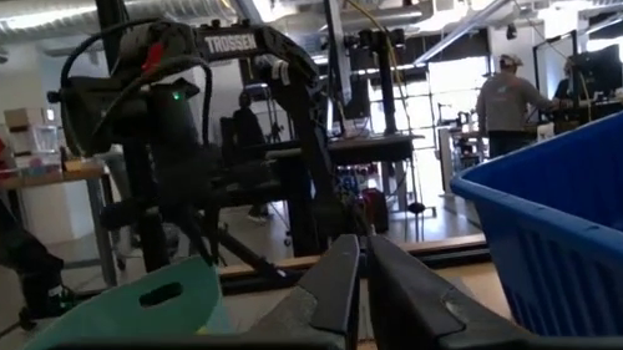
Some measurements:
The camera is separated from the surface at [494, 241] by 48.3 cm.
The straight-line distance between the surface at [143, 238] and the surface at [295, 127] is 36.0 cm.
The surface at [143, 238] appears at a camera distance of 76.4 cm.
Compared with the surface at [510, 304], the surface at [295, 127] is farther from the lens by 16.3 cm.
Out of the surface at [522, 315] and the surface at [123, 117], closest to the camera is the surface at [123, 117].
In camera coordinates, the surface at [209, 156] has a depth of 46.1 cm.
